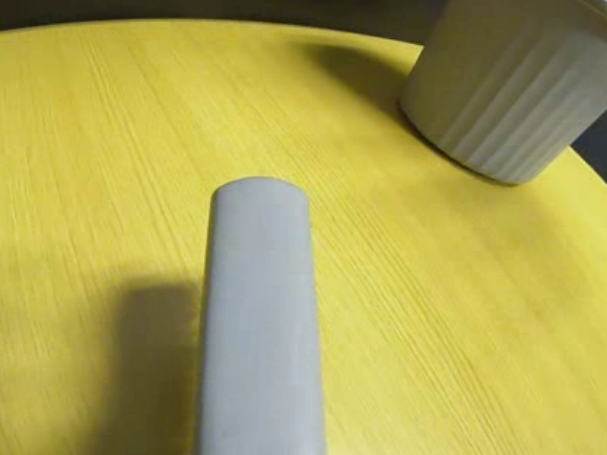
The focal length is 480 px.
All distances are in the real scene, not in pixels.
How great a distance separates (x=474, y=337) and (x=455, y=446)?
8.4 centimetres

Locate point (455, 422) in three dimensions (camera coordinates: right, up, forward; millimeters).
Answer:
(87, -116, 225)

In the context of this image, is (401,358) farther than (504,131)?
No

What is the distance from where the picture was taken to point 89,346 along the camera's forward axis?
0.187m

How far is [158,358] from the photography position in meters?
0.195

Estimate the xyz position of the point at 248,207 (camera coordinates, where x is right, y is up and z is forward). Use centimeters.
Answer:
(-1.8, 0.8, 15.2)

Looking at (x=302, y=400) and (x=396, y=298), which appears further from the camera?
(x=396, y=298)

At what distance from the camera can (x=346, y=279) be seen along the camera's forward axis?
268 millimetres

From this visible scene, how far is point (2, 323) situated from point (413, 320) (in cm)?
22.4

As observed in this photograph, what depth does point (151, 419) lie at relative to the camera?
0.174 m

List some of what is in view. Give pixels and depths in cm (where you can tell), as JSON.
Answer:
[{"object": "grey broom handle", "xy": [258, 353], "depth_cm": 11.7}, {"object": "white ribbed garbage bin", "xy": [518, 69]}]

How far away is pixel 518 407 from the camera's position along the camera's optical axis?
0.249 meters

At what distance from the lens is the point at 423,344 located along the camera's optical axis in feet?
0.840

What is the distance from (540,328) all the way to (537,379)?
0.049m

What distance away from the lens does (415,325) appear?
0.264 m

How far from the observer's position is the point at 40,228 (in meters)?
0.221

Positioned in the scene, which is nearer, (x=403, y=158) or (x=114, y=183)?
(x=114, y=183)

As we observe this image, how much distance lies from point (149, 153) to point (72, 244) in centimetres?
9.4
